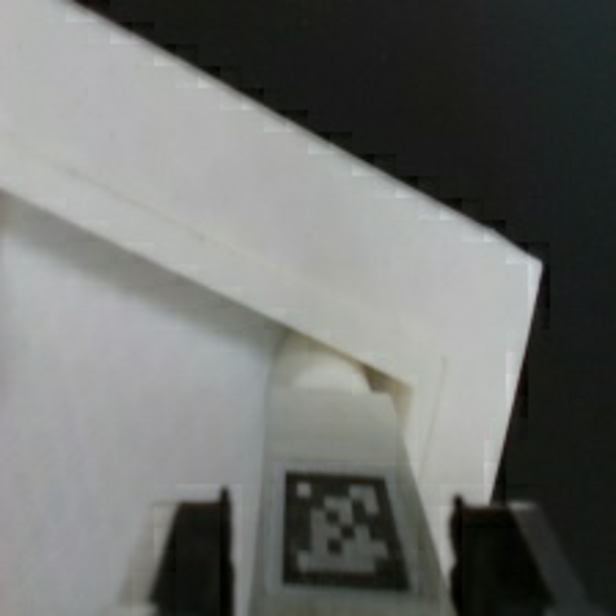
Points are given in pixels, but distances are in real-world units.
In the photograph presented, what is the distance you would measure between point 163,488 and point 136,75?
0.077 metres

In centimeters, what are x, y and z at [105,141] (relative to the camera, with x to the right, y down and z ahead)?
(-4.7, -2.1, 10.0)

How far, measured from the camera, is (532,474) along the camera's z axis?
5.97 inches

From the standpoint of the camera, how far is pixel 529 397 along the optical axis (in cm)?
14.7

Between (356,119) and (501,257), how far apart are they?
0.047 metres

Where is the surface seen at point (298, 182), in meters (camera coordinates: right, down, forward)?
(-0.003, -0.016, 0.104)

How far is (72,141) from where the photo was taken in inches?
3.91

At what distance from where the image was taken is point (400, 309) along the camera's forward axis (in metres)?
0.111

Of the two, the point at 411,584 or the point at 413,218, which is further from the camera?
the point at 413,218

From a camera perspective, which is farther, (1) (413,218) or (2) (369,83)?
(2) (369,83)

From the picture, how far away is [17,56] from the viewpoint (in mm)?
96

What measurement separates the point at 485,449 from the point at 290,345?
58 millimetres

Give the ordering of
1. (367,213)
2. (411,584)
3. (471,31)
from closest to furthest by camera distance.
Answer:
1. (411,584)
2. (367,213)
3. (471,31)

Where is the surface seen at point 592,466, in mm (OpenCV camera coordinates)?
(98, 32, 153)

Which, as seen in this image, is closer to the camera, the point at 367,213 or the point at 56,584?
the point at 367,213

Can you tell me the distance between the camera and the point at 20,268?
128mm

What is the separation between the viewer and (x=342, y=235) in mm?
107

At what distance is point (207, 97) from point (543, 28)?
0.099 meters

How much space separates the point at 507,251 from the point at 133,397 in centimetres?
11.1

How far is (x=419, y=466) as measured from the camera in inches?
4.65

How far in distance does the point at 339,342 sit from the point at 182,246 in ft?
0.134

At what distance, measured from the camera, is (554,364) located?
14.6cm

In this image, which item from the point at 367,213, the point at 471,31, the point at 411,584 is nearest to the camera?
the point at 411,584
